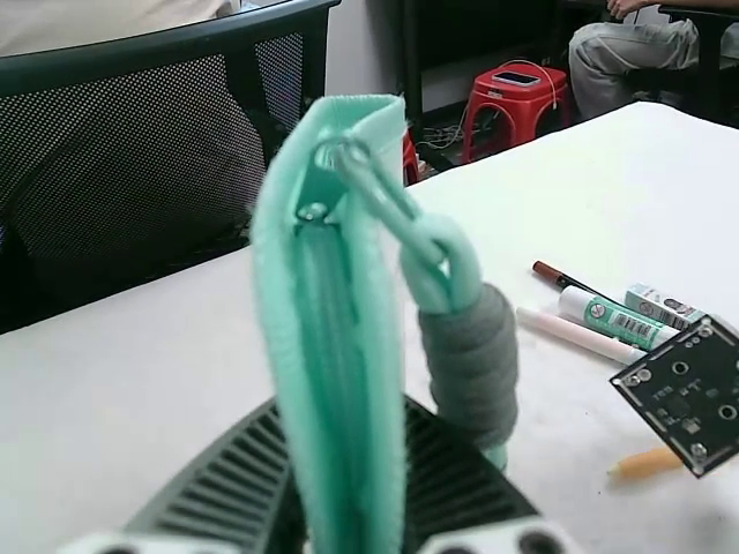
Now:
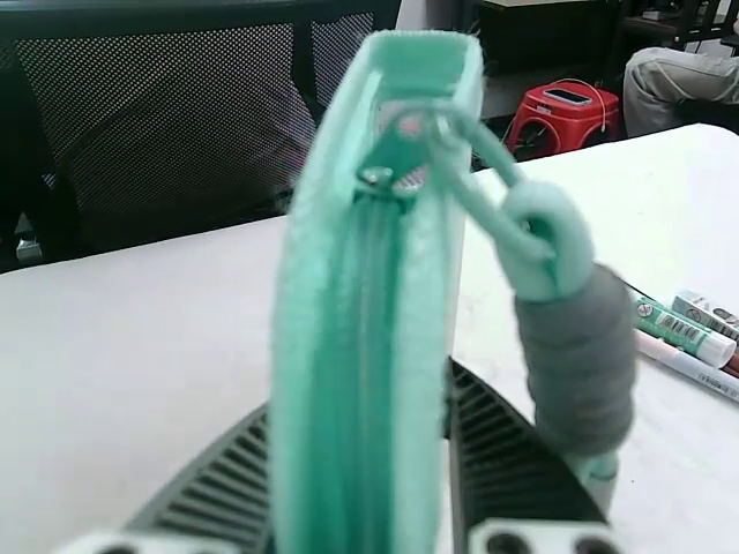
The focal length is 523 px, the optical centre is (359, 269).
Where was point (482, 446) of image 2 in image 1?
on the gripper
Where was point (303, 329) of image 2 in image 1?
moved
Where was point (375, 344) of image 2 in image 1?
moved
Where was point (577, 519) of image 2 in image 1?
on the gripper
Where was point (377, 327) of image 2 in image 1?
moved
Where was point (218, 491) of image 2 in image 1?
on the gripper
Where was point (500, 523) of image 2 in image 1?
on the gripper
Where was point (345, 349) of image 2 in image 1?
moved
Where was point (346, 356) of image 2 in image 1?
moved
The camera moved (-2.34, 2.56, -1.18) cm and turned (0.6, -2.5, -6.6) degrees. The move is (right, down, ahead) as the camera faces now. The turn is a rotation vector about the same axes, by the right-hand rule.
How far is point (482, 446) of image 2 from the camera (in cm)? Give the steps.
Match in image 1: it moves with the camera, so can't triangulate
Depth by eye ≈ 9.7 cm
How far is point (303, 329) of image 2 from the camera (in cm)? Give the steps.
Match in image 1: it moved, so can't triangulate
Depth by eye ≈ 8.0 cm
